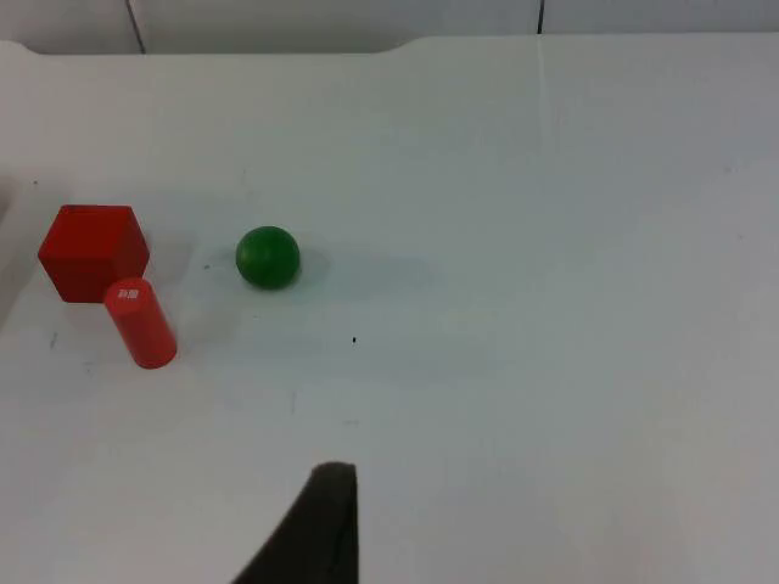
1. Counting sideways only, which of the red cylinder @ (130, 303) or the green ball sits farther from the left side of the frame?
the green ball
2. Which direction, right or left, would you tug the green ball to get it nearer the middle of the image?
right
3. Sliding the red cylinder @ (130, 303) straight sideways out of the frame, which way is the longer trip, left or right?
right
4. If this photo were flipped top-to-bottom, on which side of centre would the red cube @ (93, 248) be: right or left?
left
